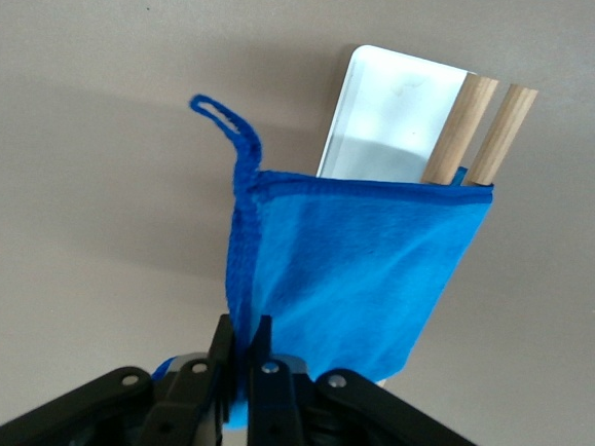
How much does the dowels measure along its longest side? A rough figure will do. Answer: 6 cm
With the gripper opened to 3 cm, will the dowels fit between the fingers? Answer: yes
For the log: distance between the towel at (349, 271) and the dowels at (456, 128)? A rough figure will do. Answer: 9 cm
